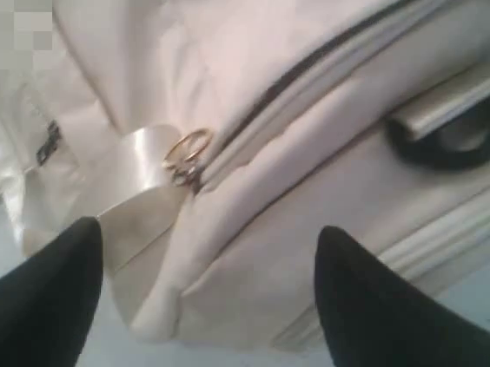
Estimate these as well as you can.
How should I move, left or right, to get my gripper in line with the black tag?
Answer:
Left
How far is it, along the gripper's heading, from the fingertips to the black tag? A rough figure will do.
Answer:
191 millimetres
